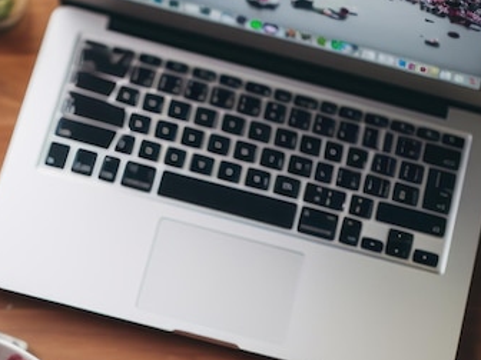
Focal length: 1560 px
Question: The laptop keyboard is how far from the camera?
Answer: 105.3 centimetres

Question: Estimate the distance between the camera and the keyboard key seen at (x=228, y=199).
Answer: 104.7 centimetres

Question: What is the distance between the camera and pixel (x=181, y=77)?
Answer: 107.1 centimetres

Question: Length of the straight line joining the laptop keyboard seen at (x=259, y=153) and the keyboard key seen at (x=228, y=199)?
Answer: 3.9 centimetres

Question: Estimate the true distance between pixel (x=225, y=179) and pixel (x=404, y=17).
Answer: 15.8 centimetres

